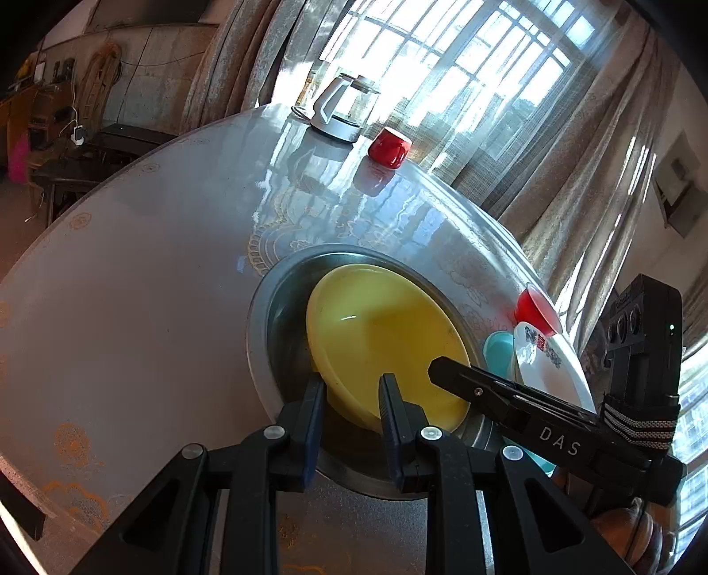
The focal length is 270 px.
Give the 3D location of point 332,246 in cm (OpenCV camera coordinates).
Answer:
(-1.4, -4.5, 19.0)

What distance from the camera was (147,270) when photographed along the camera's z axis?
0.163 m

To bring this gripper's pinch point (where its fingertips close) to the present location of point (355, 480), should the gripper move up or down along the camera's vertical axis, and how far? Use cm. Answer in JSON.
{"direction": "down", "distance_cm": 3.8}

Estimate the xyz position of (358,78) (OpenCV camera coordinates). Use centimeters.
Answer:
(1.5, -54.2, 46.8)

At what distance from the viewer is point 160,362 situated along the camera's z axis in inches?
5.31

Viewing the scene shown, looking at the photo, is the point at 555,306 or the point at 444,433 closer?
the point at 444,433

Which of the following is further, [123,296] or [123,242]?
[123,242]

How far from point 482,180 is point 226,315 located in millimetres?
1231

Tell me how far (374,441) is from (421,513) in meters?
0.096

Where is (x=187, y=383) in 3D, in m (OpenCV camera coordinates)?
(-0.098, 0.044, 0.137)

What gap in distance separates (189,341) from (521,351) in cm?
32.9

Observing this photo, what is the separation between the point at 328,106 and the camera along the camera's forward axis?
1.606ft

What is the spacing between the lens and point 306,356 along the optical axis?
14.4cm

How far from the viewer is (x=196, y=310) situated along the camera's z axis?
0.168 m

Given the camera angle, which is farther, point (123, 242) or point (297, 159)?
point (297, 159)

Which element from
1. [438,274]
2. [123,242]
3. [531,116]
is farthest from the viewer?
[531,116]

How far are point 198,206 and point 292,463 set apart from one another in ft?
0.840

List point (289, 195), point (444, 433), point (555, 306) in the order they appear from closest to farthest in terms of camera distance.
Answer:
point (444, 433), point (289, 195), point (555, 306)

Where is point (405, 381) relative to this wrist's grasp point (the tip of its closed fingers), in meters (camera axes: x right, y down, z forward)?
(0.037, 0.014, 0.049)

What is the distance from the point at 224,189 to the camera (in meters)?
0.263

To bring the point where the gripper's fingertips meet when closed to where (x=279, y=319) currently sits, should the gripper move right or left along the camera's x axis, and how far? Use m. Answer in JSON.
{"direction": "left", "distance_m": 0.039}

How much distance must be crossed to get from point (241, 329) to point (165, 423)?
0.276 ft

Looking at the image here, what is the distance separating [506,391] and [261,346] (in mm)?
121

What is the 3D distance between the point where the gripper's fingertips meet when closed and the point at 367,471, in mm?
45

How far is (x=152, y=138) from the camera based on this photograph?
786 millimetres

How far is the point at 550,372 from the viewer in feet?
0.985

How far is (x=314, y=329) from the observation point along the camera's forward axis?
0.126 m
